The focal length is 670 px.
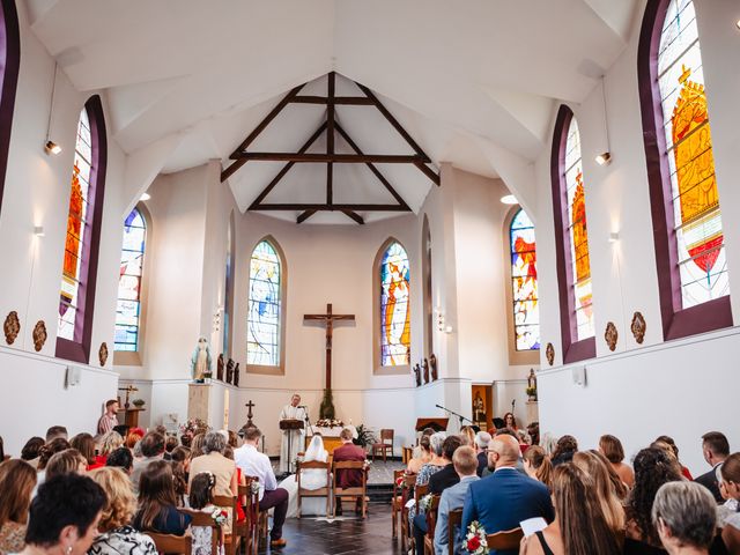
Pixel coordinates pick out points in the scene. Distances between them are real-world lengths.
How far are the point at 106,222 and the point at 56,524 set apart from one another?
9332mm

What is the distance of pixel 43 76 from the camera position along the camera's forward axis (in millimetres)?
8086

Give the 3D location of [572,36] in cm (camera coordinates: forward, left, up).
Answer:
(848, -255, 303)

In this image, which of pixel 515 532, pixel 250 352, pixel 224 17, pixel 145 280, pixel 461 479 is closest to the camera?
pixel 515 532

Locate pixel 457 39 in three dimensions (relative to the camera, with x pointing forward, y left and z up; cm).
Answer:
(989, -128, 349)

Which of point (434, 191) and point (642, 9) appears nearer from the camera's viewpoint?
point (642, 9)

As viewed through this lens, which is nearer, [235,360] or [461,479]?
[461,479]

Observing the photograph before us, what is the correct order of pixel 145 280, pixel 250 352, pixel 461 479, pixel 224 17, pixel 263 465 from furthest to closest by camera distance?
1. pixel 250 352
2. pixel 145 280
3. pixel 224 17
4. pixel 263 465
5. pixel 461 479

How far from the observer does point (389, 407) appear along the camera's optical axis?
18547 millimetres

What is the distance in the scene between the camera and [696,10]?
6.49 m

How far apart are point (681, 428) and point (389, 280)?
13150 millimetres

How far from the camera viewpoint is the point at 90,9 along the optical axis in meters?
7.78

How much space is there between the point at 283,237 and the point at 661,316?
1375cm

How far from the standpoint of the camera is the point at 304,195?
19.0 metres

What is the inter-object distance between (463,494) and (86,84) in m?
7.53

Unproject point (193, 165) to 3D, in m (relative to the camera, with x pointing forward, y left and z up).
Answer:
(15.19, 3.97, 2.51)

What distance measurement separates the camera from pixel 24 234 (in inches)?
307

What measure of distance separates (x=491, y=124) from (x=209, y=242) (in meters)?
6.71

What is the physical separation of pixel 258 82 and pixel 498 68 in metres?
4.39

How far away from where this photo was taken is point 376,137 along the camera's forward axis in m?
16.7

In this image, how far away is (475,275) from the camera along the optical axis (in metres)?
15.4

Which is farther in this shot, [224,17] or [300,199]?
[300,199]

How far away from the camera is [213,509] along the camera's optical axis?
459 cm
